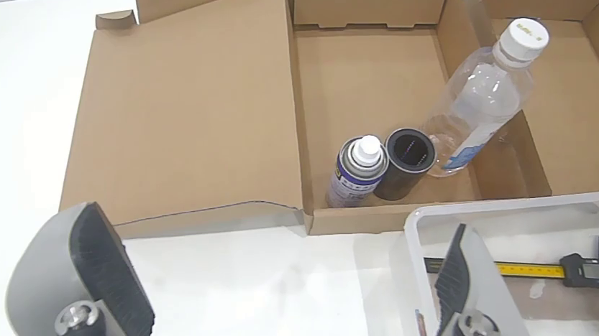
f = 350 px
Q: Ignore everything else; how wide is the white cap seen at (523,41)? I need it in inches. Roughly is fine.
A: approximately 1 inch
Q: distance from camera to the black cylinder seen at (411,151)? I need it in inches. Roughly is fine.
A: approximately 14 inches
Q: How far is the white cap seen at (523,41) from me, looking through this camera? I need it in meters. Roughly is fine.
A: approximately 0.24 meters
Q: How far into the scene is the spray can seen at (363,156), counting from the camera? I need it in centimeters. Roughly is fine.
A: approximately 29 centimeters
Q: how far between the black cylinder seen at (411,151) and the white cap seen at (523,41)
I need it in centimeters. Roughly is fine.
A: approximately 13 centimeters
